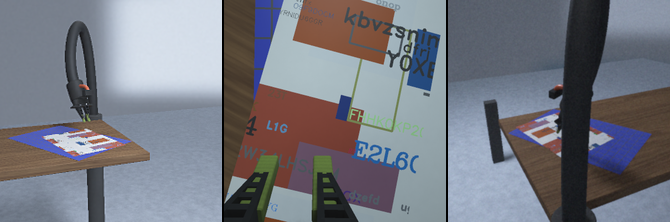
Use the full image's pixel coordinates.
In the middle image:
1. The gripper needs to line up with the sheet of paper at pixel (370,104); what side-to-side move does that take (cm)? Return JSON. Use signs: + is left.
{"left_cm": -5.4}
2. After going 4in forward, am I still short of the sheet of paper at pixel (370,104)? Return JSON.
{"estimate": false}
